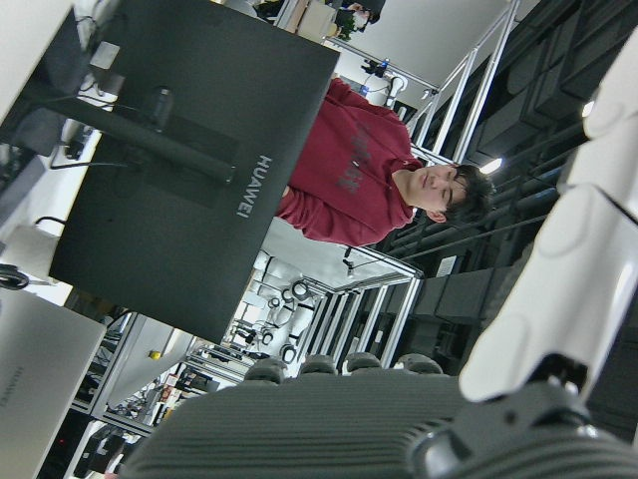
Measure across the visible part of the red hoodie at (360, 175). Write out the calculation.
Actual span ~ 48.5 cm
Edge pixels: (332, 241), (388, 110)
Span in pixels = sqrt((388 - 332)**2 + (241 - 110)**2) = 142 px
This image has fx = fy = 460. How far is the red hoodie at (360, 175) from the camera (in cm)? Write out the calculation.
Distance = focal length * actual span / span in pixels = 460 * 48.5 / 142 = 157.1 cm
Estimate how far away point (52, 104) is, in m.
0.65
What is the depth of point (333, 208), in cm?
154.9
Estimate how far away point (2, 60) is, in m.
0.51
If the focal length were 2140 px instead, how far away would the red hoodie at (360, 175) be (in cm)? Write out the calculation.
Distance = focal length * actual span / span in pixels = 2140 * 48.5 / 142 = 730.9 cm
